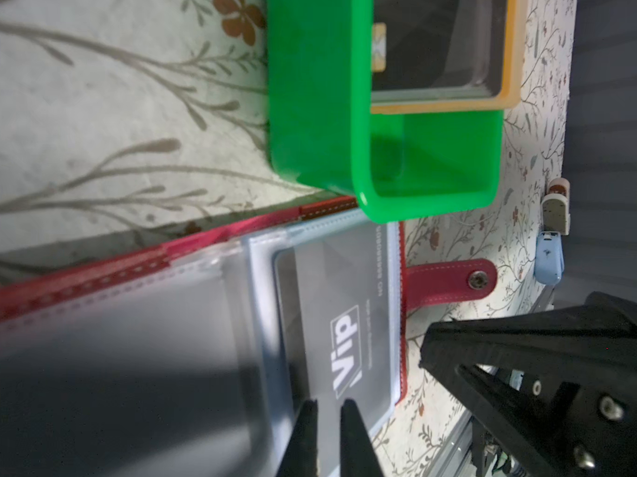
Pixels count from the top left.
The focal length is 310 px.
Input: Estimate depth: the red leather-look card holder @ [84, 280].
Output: 0.061 m.
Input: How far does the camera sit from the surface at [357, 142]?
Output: 0.061 m.
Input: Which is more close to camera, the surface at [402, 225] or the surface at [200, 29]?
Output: The surface at [200, 29].
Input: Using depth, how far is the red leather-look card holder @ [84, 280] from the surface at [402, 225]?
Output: 0.118 m.
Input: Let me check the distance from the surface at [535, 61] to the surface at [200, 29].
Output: 0.346 m.
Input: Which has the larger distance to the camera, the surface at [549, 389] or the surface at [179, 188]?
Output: The surface at [549, 389].
